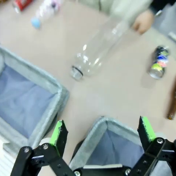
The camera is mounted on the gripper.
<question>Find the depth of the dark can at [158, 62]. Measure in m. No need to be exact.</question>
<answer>0.38 meters</answer>
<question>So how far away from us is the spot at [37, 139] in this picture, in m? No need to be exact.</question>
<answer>0.28 meters</answer>
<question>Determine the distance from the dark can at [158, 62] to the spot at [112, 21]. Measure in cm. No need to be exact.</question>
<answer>23 centimeters</answer>
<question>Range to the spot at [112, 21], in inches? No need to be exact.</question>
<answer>18 inches</answer>
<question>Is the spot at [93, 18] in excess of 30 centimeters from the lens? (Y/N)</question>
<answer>Y</answer>
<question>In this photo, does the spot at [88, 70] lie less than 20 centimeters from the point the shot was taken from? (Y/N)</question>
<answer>N</answer>
